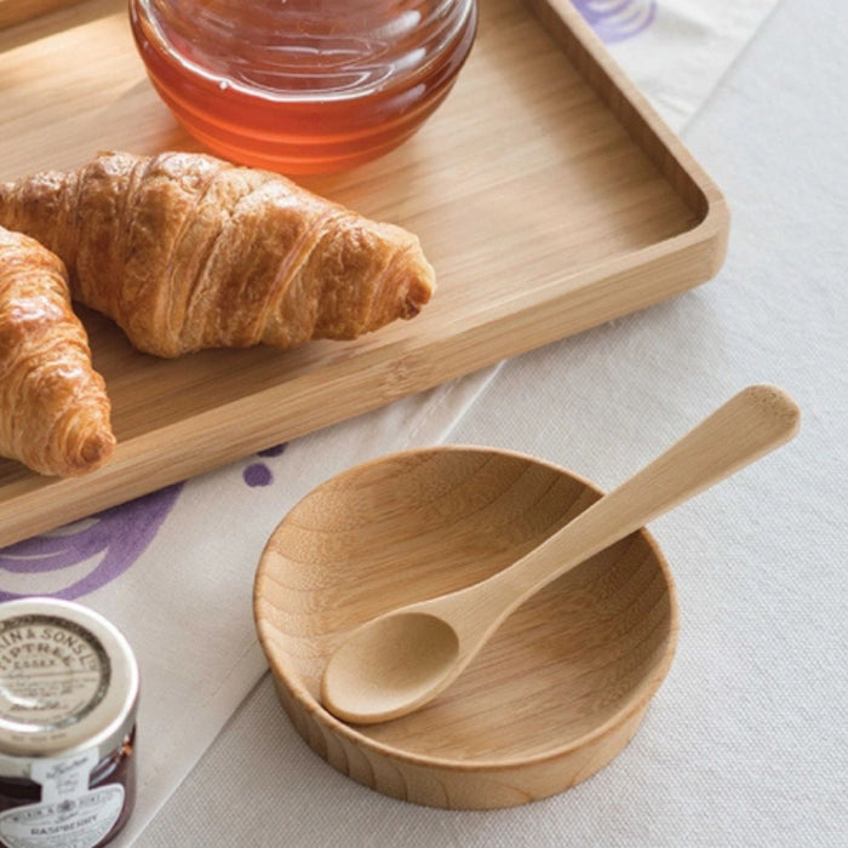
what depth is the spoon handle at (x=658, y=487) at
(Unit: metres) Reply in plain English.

About 0.771 m.

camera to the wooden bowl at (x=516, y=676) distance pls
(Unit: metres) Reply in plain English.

Roughly 0.766 m from the viewpoint.

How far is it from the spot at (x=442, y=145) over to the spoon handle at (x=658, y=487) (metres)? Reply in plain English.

Straight line: 0.196 m.

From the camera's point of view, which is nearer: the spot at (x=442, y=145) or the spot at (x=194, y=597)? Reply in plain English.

The spot at (x=194, y=597), by the look of it.

